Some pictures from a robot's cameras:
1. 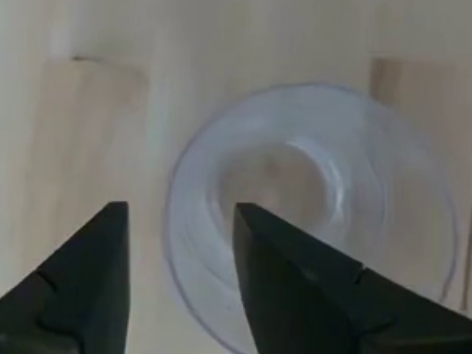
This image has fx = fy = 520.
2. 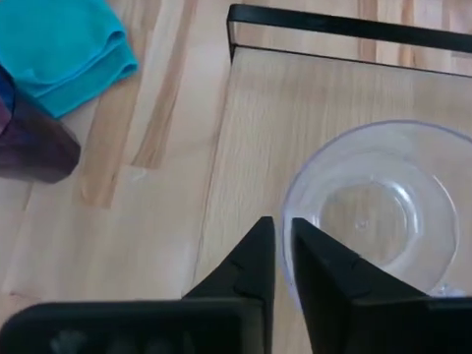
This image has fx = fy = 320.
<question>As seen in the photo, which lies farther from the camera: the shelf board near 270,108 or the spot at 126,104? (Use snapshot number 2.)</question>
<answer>spot at 126,104</answer>
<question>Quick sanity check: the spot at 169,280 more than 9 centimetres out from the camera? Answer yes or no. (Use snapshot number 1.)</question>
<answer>yes</answer>
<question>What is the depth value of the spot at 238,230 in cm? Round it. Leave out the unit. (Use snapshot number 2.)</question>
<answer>18</answer>
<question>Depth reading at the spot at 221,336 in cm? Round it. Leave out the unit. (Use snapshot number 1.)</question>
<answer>22</answer>
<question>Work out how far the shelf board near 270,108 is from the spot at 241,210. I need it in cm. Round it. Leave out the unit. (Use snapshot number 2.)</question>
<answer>7</answer>
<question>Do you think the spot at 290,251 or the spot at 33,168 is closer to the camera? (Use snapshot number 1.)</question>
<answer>spot at 290,251</answer>
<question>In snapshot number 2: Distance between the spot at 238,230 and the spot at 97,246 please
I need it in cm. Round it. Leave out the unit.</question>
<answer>21</answer>
